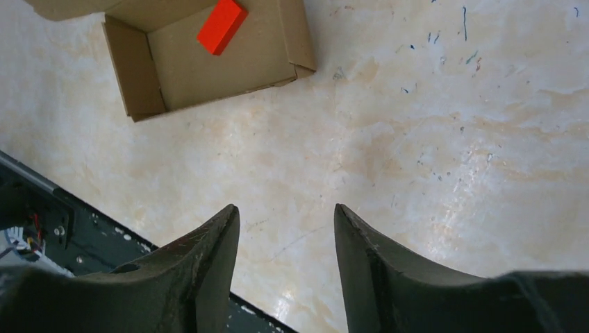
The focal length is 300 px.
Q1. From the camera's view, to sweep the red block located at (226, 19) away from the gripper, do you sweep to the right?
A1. no

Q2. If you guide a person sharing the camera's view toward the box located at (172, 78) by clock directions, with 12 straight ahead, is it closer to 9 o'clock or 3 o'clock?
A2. 9 o'clock

